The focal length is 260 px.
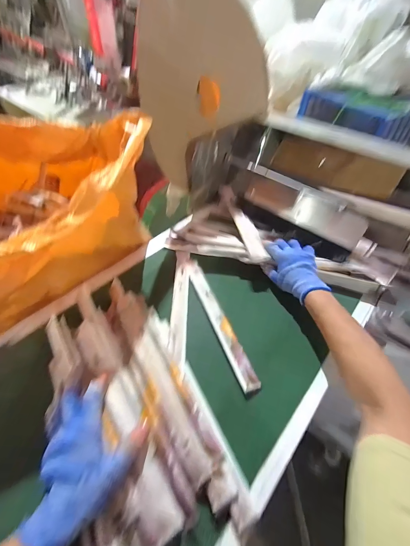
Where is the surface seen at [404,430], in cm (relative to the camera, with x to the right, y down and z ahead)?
(20.2, 16.0, 26.4)

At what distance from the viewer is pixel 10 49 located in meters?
1.629

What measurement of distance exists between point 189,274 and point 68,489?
34.2 centimetres

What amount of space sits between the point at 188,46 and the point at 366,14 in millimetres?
1590

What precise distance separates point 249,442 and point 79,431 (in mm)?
215

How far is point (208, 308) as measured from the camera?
1.494 feet

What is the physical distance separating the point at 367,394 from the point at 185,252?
38.8 centimetres

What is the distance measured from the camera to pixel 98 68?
1.162 m

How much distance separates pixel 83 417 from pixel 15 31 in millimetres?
2346

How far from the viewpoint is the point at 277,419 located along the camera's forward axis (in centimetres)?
35.7

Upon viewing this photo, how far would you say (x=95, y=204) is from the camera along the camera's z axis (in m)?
0.313

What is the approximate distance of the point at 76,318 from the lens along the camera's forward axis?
0.402 metres

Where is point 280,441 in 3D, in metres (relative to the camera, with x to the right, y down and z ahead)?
(0.097, 0.216, 0.334)

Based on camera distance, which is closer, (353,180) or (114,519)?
(114,519)

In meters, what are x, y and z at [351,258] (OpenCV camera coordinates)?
(0.296, -0.029, 0.526)

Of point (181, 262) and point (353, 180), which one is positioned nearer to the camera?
point (181, 262)

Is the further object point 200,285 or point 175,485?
point 200,285

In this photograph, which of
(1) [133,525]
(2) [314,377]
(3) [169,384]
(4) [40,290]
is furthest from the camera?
(4) [40,290]

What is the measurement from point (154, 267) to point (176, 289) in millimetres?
81

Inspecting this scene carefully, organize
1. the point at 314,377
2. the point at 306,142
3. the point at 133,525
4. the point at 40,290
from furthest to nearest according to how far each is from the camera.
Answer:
the point at 306,142
the point at 40,290
the point at 314,377
the point at 133,525

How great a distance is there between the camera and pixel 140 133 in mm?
392

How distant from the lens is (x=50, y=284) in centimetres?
47.4

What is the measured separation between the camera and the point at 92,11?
1067mm
